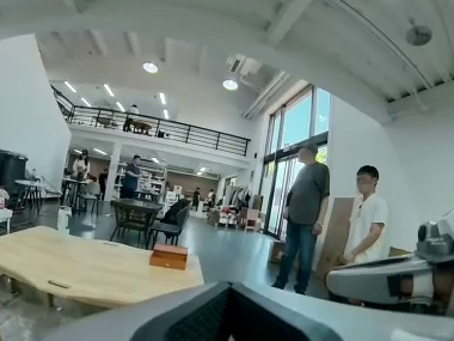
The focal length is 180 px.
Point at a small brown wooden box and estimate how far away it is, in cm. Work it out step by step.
Pixel: (167, 256)
Edge pixels: (151, 254), (187, 259)
Apparent span = √((187 - 151)² + (259 - 254)²) = 36 px
Actual span ≈ 25.0 cm
Depth = focal length · actual span / apparent span = 180 · 25.0 / 36 = 125.0 cm
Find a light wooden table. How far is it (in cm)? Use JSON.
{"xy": [69, 267], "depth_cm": 72.3}
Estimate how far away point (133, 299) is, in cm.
65.8
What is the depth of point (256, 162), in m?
6.295
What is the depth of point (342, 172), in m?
2.639
